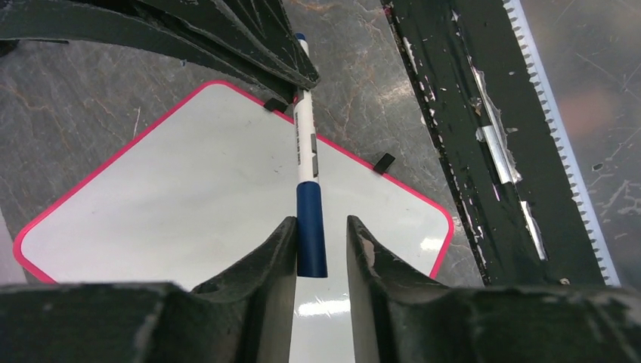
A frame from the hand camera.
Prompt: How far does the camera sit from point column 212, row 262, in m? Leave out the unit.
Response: 0.292

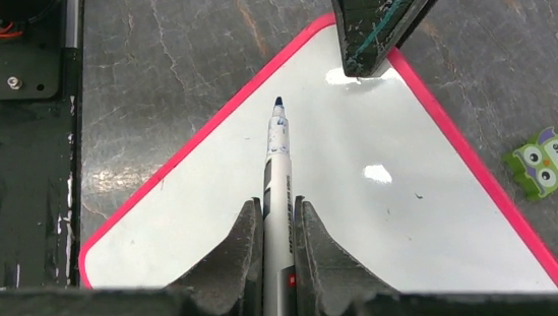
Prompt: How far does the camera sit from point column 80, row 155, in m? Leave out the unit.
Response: 0.381

